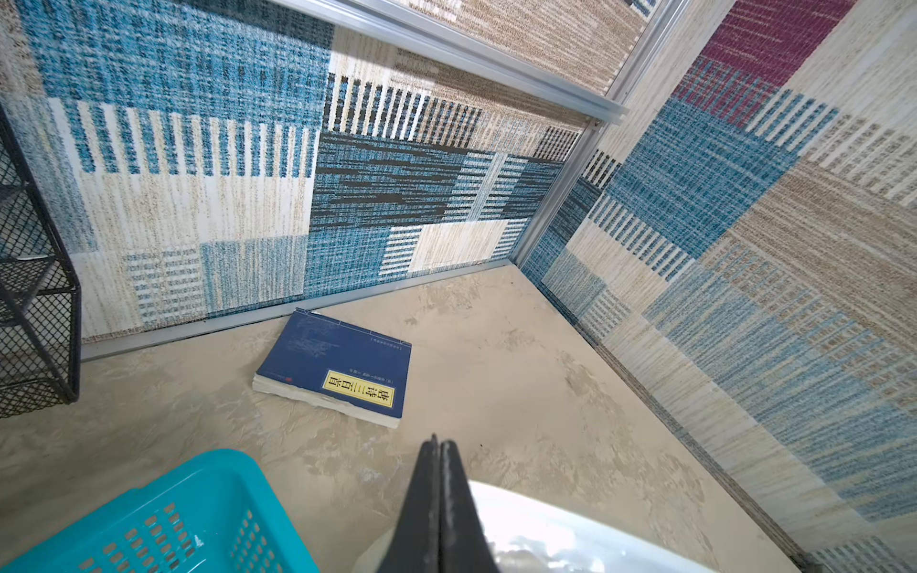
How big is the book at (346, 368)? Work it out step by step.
True span ≈ 18.3 cm
Endpoints: (272, 348), (406, 385)
Span in pixels = sqrt((406 - 272)^2 + (385 - 348)^2) = 139 px
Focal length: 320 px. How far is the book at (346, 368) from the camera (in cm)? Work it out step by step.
Distance = focal length * true span / span in pixels = 320 * 18.3 / 139 = 42.1 cm
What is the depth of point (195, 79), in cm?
29.2
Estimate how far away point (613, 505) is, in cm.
45.8
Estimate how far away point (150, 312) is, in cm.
40.2
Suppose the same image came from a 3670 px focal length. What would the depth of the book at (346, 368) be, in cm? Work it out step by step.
Distance = focal length * true span / span in pixels = 3670 * 18.3 / 139 = 483.2 cm
